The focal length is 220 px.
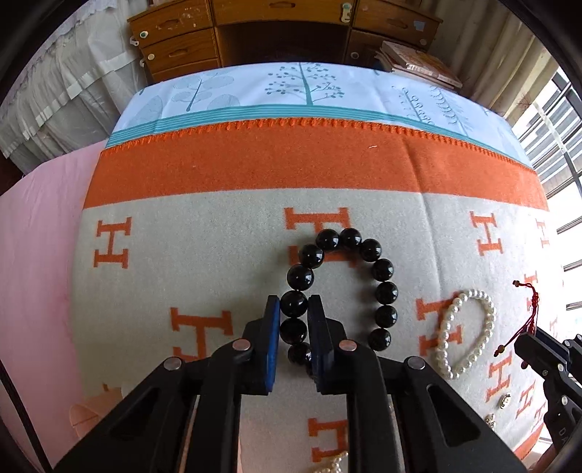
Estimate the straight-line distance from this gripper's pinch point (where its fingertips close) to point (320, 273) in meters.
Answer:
0.03

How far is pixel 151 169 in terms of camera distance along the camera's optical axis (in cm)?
16.3

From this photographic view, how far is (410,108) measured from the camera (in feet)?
0.63

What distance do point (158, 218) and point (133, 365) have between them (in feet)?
0.38

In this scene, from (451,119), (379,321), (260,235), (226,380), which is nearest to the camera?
(226,380)

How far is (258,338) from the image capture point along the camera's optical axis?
85 millimetres

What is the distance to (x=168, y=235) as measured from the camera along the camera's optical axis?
14.7 centimetres

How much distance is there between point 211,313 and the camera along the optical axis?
13.4 cm

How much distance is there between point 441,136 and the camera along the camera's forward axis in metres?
0.18

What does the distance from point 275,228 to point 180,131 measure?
0.450 feet

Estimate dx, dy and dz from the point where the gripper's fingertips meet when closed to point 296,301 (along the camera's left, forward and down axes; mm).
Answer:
(-4, -11, -5)

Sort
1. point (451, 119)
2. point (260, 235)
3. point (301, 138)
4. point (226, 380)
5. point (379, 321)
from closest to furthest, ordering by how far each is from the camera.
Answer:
point (226, 380)
point (379, 321)
point (260, 235)
point (301, 138)
point (451, 119)

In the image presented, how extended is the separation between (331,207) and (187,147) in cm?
13.5

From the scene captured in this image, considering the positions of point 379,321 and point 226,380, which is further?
point 379,321

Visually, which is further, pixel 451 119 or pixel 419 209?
pixel 451 119

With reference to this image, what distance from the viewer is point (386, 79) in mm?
209

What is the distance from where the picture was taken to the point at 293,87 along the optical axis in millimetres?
194

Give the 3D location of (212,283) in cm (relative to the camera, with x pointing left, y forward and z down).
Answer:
(5.1, 13.9, 2.4)

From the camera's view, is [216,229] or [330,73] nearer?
[216,229]

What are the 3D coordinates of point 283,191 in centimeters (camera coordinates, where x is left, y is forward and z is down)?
(0.4, 15.7, -3.9)

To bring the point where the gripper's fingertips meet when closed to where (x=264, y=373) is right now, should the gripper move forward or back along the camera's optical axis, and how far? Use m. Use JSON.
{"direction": "back", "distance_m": 0.062}

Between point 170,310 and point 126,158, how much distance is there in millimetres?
161

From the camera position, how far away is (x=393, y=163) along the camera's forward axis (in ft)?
0.55

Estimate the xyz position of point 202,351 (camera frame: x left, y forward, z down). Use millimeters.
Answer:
(57, 127, 68)

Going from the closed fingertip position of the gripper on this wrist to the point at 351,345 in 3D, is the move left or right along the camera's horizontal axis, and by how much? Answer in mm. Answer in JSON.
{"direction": "right", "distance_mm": 24}

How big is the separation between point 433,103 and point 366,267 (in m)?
0.25

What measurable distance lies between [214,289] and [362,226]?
0.359 ft
